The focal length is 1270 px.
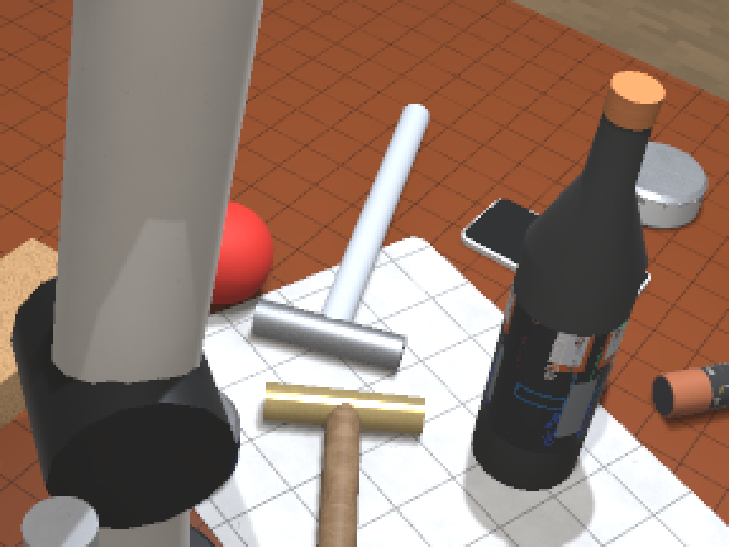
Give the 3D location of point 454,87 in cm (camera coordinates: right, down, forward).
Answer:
(8.6, -17.5, 121.6)

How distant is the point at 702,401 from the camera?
0.909 metres

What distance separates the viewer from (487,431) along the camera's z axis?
84.6 cm

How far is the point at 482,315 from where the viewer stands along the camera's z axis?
98.2 cm

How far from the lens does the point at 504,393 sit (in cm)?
81.3

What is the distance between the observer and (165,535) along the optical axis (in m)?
0.654

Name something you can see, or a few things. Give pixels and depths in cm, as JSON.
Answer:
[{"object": "battery", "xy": [697, 388], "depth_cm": 90.7}, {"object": "bottle", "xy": [570, 302], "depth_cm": 74.0}]

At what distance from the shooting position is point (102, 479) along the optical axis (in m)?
0.581

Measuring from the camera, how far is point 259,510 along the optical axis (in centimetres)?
81.8

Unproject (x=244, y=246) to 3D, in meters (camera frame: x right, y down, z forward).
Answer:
(-0.085, -0.018, 0.915)

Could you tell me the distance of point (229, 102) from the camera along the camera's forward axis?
0.490 m
